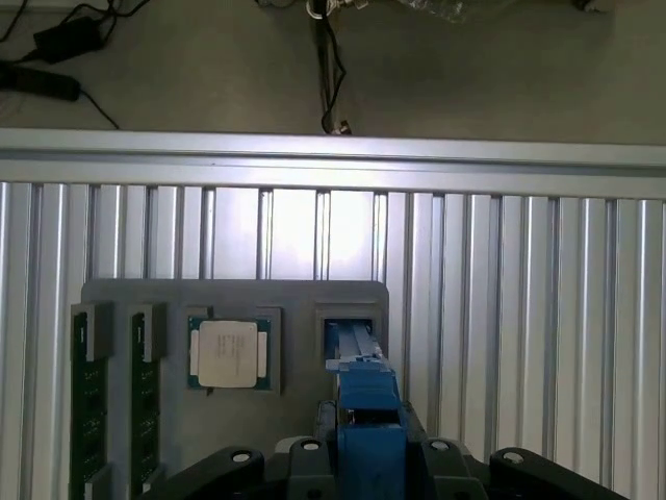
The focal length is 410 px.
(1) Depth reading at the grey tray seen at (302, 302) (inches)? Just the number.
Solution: 10.7
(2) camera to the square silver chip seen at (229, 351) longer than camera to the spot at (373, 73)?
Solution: no
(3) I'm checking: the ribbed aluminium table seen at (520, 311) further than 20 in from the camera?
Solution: no
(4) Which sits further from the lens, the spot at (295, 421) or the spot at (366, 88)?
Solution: spot at (366, 88)
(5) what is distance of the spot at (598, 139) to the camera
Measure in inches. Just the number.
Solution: 44.9
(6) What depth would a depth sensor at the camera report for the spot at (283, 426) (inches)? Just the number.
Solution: 10.7
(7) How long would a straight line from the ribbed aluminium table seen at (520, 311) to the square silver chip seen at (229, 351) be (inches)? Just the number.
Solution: 7.7
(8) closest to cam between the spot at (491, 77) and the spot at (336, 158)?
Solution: spot at (336, 158)
